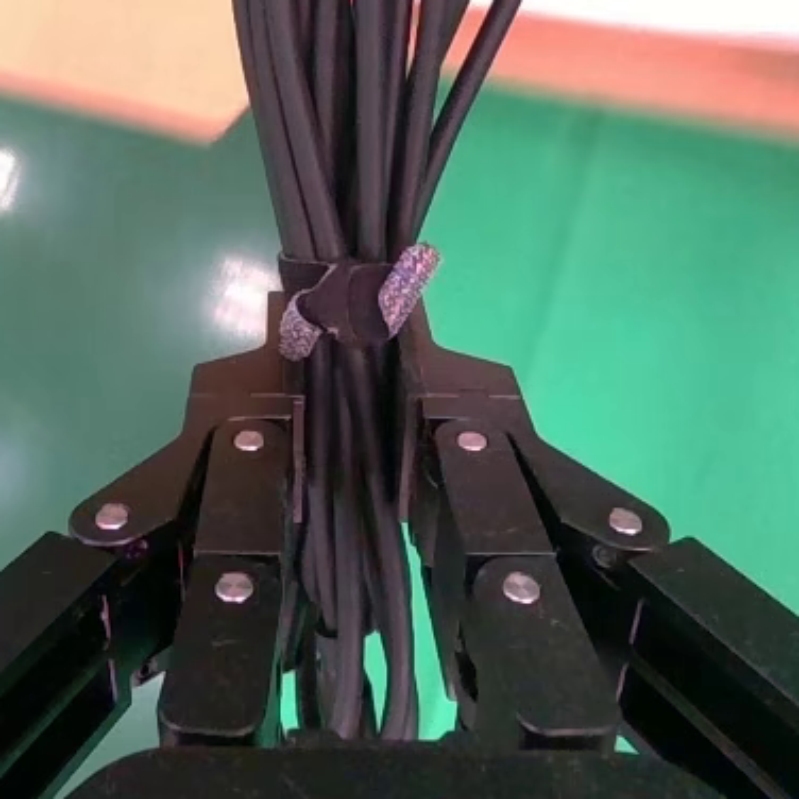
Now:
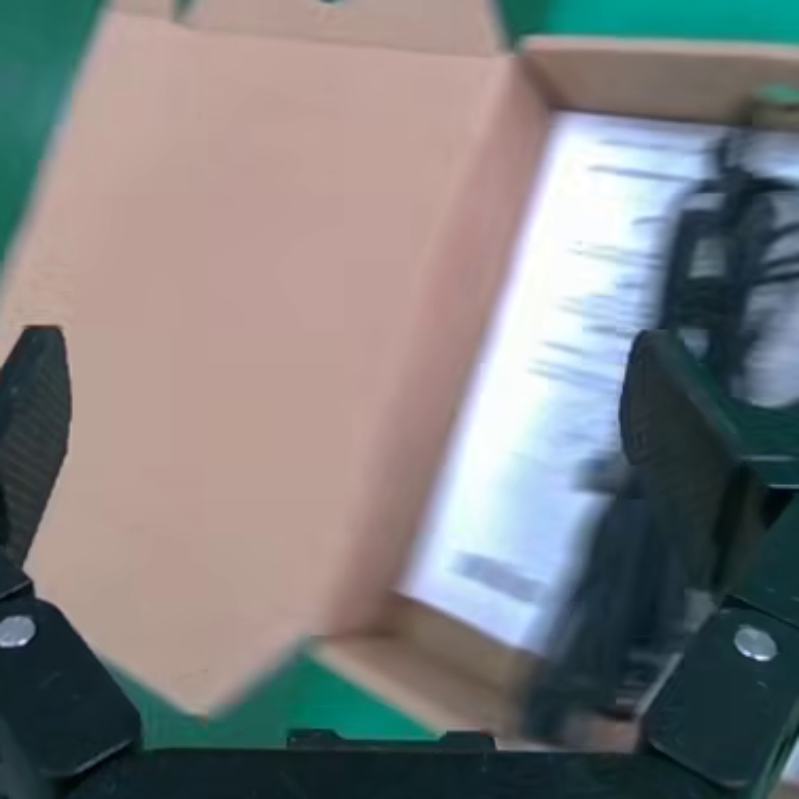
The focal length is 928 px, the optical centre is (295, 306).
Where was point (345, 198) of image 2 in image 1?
out of view
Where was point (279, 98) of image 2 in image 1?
out of view
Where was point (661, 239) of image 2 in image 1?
out of view
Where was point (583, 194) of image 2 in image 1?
out of view
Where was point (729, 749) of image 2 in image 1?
on the gripper
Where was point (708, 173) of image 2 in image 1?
out of view
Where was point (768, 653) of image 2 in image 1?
on the gripper
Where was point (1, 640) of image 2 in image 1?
on the gripper
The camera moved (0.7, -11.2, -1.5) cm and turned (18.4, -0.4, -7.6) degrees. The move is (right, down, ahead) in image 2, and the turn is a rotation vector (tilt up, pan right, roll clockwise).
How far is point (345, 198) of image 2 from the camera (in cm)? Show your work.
In image 1: out of view, so can't triangulate
Depth ~ 36.5 cm
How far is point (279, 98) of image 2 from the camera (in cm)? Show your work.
In image 1: out of view, so can't triangulate
Depth ~ 40.1 cm
